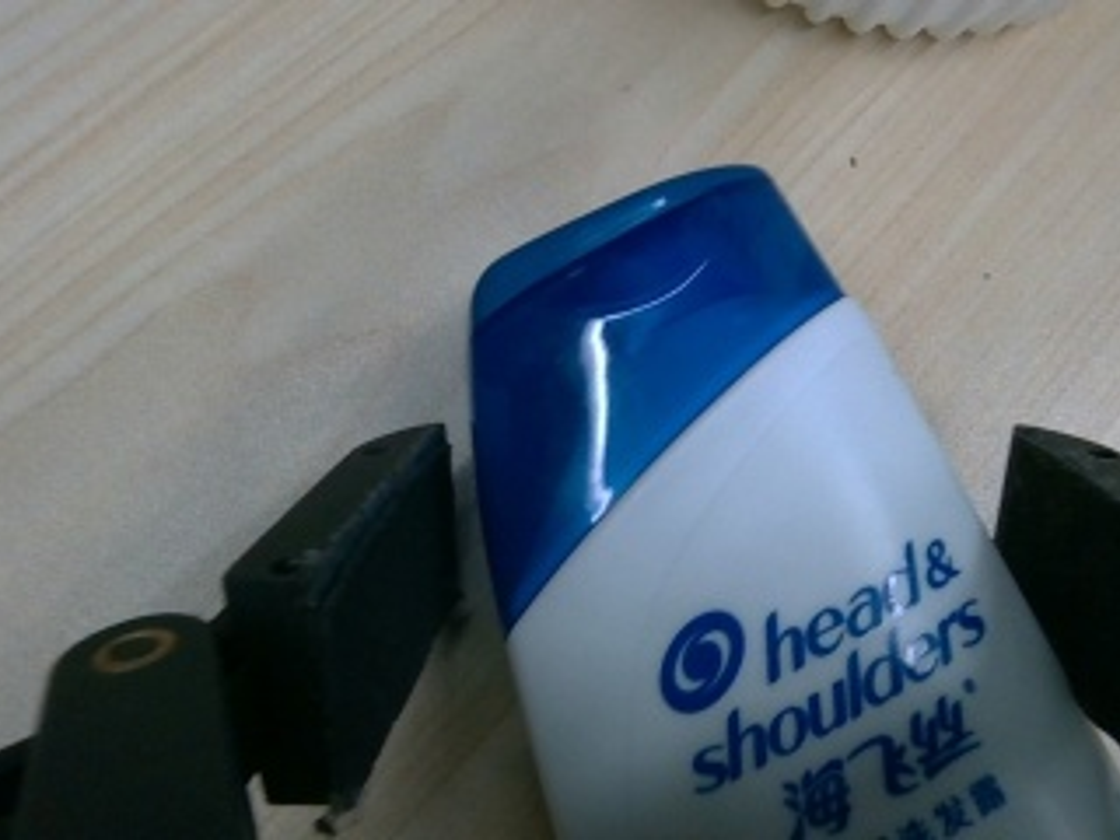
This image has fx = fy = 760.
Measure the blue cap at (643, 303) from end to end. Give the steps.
True span: about 4.7 cm
Opposite edges: (476, 471), (768, 179)
Apparent span = sqrt((768 - 476)^2 + (471 - 179)^2) = 413 px
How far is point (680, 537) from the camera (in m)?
0.074
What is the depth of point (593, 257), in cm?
8.1
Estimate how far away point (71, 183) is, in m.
0.109
